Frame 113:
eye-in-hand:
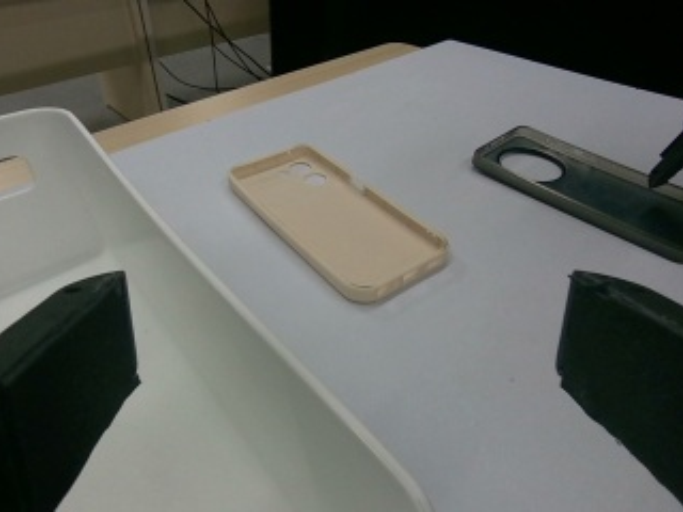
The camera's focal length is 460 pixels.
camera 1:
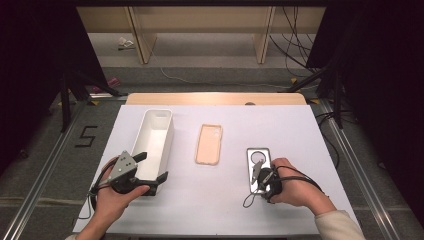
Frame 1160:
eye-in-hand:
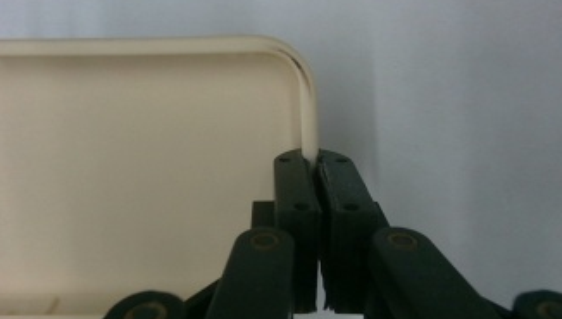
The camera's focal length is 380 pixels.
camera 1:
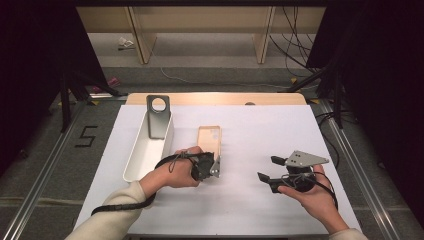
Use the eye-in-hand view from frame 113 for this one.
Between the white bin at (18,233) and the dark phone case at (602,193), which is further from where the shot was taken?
Between the dark phone case at (602,193) and the white bin at (18,233), the one lying at greater depth is the dark phone case.
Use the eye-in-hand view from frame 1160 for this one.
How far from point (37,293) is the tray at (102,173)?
In the real scene, the tray at (102,173) and point (37,293) are separated by 5.2 centimeters, point to point.
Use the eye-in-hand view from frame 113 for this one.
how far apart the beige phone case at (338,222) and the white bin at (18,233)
In the real scene, the beige phone case at (338,222) and the white bin at (18,233) are separated by 19.6 centimeters, point to point.
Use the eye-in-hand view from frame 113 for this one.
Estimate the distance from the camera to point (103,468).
The image puts point (103,468) at a depth of 18.7 centimeters.
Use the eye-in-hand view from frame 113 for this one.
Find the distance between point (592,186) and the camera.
Relative to the camera, point (592,186) sits at a depth of 36.8 centimeters.
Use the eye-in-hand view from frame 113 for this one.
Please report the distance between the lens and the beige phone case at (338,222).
The distance from the camera to the beige phone case at (338,222) is 32.4 centimeters.
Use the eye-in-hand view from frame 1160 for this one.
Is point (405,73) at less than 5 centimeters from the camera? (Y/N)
N
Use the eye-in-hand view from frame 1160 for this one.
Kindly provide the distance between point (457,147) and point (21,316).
distance from point (457,147) to point (21,316) is roughly 15.6 centimeters
